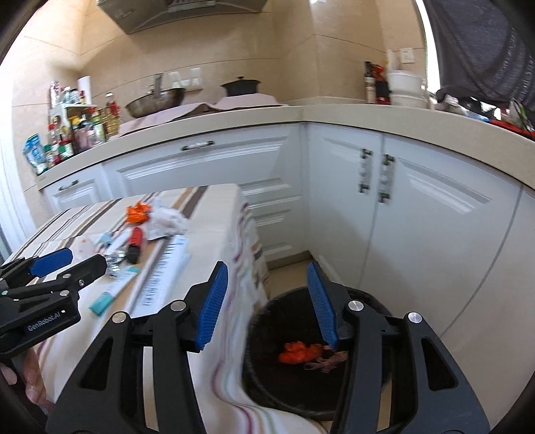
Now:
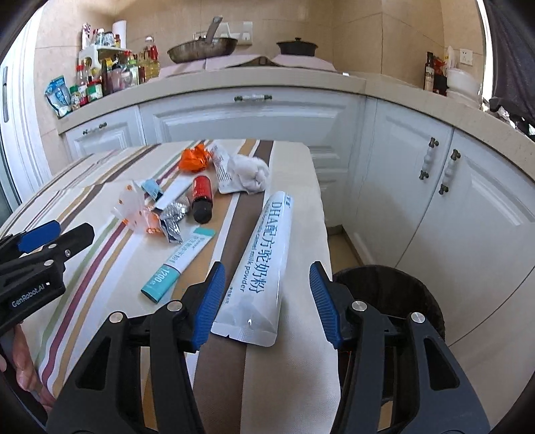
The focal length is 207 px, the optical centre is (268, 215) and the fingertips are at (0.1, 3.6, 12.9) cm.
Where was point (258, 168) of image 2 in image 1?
[172, 217]
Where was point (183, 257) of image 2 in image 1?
[116, 287]
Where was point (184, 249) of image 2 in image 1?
[118, 282]
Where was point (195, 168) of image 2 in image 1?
[137, 221]
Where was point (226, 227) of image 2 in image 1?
[148, 266]
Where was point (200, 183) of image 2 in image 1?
[134, 234]
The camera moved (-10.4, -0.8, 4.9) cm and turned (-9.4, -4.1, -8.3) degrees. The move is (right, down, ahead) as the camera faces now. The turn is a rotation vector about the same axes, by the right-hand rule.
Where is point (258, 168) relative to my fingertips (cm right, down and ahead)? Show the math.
Match in image 1: (172, 217)
Lens distortion: too large to triangulate
Depth: about 23.3 cm
Right of the camera = (x - centre x) * depth / focal length = (258 - 268) * 23.3 / 207 = -1.1 cm
Down from the camera = (y - centre y) * depth / focal length = (168 - 215) * 23.3 / 207 = -5.3 cm
From the fingertips = (right, down, depth) - fingertips = (-1.1, -5.3, 23.3) - (0.1, 3.6, 12.9) = (-1.2, -8.9, 10.4) cm
Would the fingertips close on that exact spot? no
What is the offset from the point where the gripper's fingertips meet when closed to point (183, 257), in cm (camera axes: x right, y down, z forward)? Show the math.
Match in image 1: (116, 287)
Lens distortion: too large to triangulate
Depth: about 15.7 cm
Right of the camera: about -6.9 cm
Down from the camera: about 3.5 cm
From the fingertips = (right, down, depth) - fingertips = (-6.9, 3.5, 15.7) - (0.1, 3.6, 12.9) = (-7.0, -0.1, 2.8) cm
Would the fingertips close on that exact spot? no
